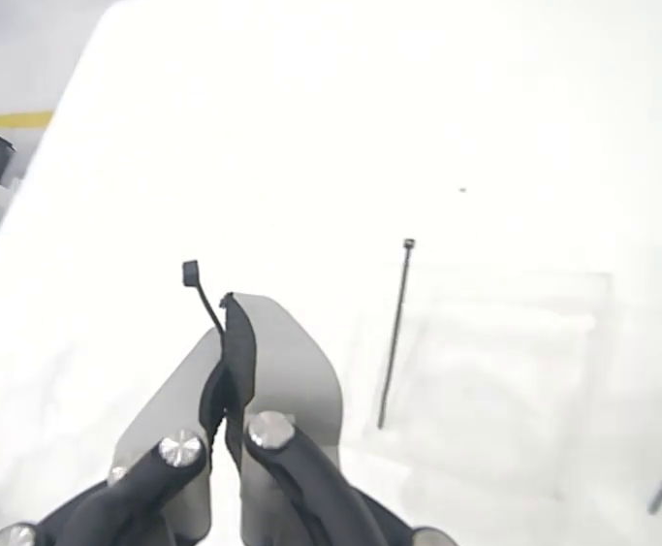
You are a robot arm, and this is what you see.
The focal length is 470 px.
<question>What's the camera's distance to the spot at pixel (460, 428)?</question>
<answer>0.225 m</answer>
<question>What's the camera's distance to the spot at pixel (545, 411)?</question>
<answer>0.216 m</answer>
<question>What's the camera's distance to the spot at pixel (395, 73)?</question>
<answer>0.330 m</answer>
<question>What's the camera's distance to the spot at pixel (144, 205)?</question>
<answer>0.400 m</answer>
<question>What's the camera's distance to the spot at pixel (570, 280)?</question>
<answer>0.238 m</answer>
<question>What's the camera's distance to the spot at pixel (309, 327)?</question>
<answer>0.282 m</answer>
